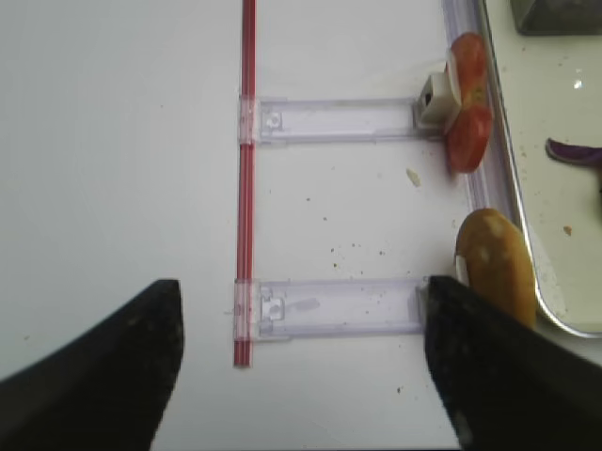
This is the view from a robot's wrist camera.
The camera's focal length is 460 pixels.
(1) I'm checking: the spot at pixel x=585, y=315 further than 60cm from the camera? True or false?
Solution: false
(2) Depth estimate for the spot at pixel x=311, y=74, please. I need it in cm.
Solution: about 36.5cm
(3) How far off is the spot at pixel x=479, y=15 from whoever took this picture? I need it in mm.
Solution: about 378mm
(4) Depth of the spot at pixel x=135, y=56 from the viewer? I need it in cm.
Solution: about 37.0cm
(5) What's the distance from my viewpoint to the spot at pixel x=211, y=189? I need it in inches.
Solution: about 13.2in
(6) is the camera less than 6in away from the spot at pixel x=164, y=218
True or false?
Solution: false
